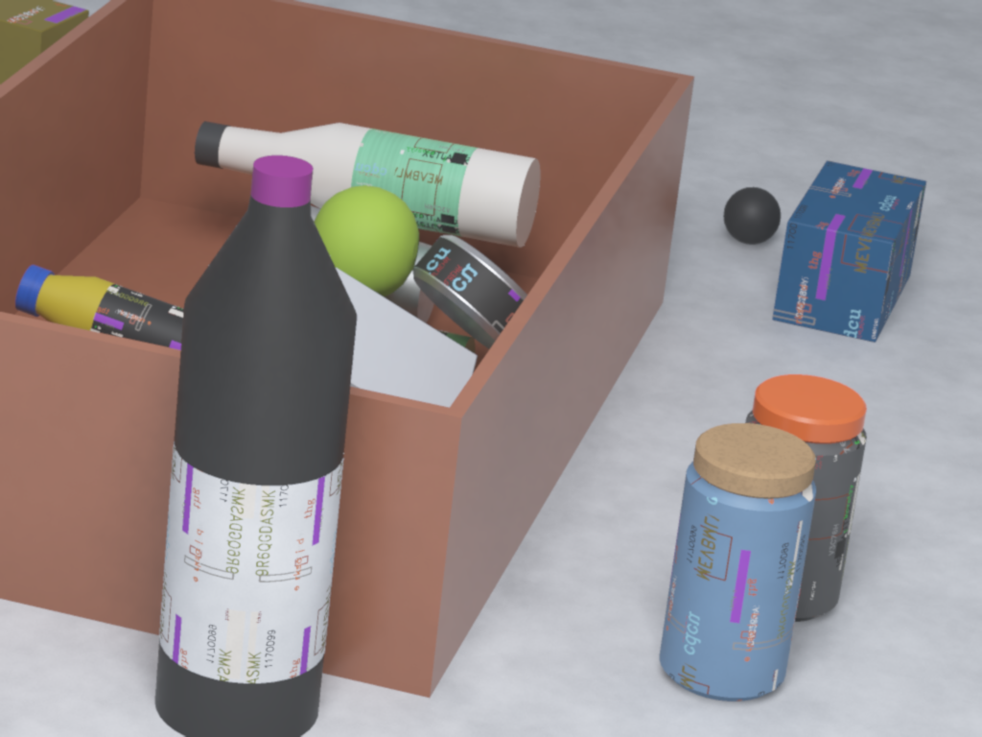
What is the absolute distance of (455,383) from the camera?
6.553ft

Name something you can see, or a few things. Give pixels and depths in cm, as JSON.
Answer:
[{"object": "box", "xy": [849, 250], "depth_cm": 227.5}, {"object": "bottle", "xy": [400, 168], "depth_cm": 217.6}]

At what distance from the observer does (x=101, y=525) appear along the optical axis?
1800 mm

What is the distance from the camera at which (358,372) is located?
195.0cm

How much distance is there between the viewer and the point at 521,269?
2.329 meters

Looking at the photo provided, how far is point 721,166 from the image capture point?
2581 millimetres

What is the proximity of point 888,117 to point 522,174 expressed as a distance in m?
0.648

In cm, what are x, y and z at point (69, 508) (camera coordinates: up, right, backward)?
(-7.7, -23.2, -180.1)

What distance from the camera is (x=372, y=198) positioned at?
2.053 m

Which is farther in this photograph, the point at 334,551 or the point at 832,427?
the point at 832,427

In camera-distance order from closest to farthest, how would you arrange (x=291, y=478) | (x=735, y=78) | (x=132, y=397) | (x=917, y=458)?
(x=291, y=478) → (x=132, y=397) → (x=917, y=458) → (x=735, y=78)

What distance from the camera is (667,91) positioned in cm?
224.9

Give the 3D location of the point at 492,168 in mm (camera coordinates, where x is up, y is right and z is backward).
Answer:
(132, 1, -2168)

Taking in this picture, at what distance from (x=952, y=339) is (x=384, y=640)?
68.0 cm

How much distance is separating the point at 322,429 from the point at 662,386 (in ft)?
1.873

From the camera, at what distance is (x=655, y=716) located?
179.5cm

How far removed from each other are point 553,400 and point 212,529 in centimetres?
35.9

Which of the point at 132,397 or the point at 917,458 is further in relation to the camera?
the point at 917,458
